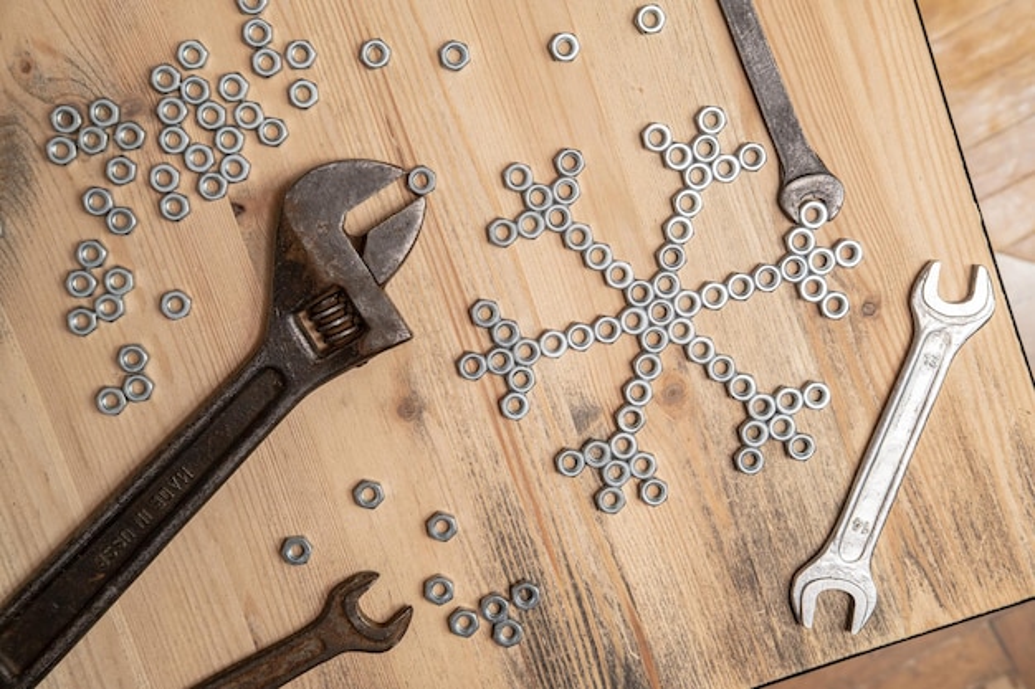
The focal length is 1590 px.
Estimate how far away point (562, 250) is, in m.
0.660
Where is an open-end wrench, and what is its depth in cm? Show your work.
Location: (893, 446)
Edges: (810, 625), (972, 268)
Size in pixels = √((972 − 810)² + (625 − 268)²) = 392 px
Actual size ≈ 16.3 cm
Distance = focal length × actual size / size in pixels = 1590 × 16.3 / 392 = 66.1 cm
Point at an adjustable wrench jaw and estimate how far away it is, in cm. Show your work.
Location: (338, 271)
Edges: (319, 382), (354, 161)
Size in pixels = √((354 − 319)² + (382 − 161)²) = 224 px
Actual size ≈ 8.9 cm
Distance = focal length × actual size / size in pixels = 1590 × 8.9 / 224 = 63.2 cm
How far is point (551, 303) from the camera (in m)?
0.659
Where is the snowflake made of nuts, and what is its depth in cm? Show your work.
Location: (658, 309)
Edges: (513, 418), (820, 204)
Size in pixels = √((820 − 513)² + (418 − 204)²) = 374 px
Actual size ≈ 15.6 cm
Distance = focal length × actual size / size in pixels = 1590 × 15.6 / 374 = 66.3 cm
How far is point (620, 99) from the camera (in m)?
0.660
